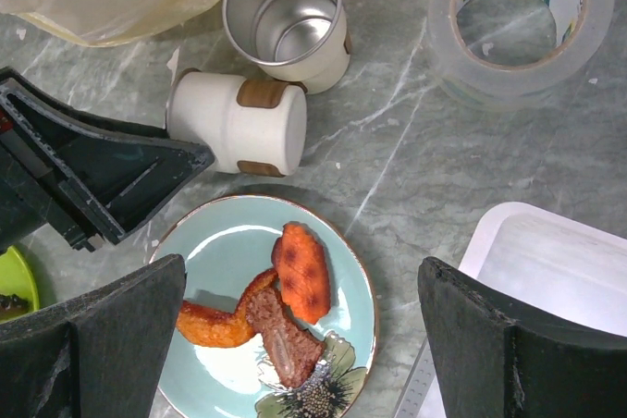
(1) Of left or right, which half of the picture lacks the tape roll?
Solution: left
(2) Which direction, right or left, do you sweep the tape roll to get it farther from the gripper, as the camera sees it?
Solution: right
